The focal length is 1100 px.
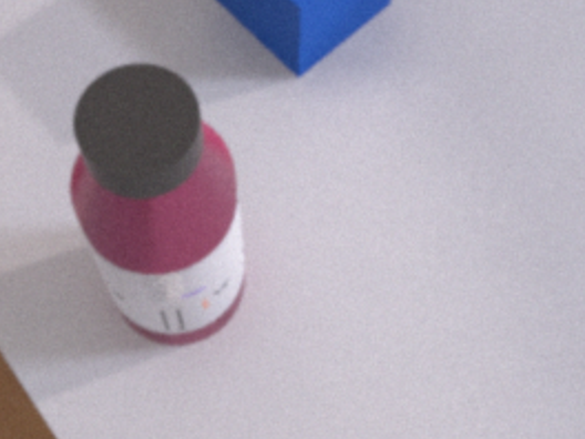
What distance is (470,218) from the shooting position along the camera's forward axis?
1.239 feet

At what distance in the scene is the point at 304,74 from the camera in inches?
15.64

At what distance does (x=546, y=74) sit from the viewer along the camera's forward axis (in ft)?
1.307

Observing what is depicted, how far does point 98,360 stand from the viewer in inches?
14.10

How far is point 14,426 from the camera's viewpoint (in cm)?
62.6

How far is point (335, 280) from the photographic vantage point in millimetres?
369

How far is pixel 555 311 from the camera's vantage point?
36.6 centimetres

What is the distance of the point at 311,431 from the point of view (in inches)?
13.82
